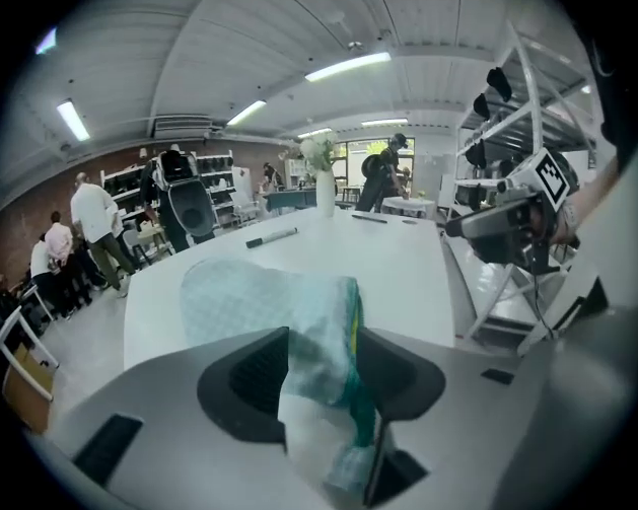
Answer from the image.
- Compute the depth of the surface at 357,392 in camera coordinates. Use centimetres. Number only.
= 8.9
- Tell me the distance from the viewpoint to the surface at 321,186. Use centimetres. Number only.
= 55.4
- Tell me which of the surface at 251,172 and the surface at 453,339 sits nearer to the lens.
= surface at 453,339
- The surface at 357,392 to the surface at 321,186, how far? Use centimetres. Number only.
= 59.1
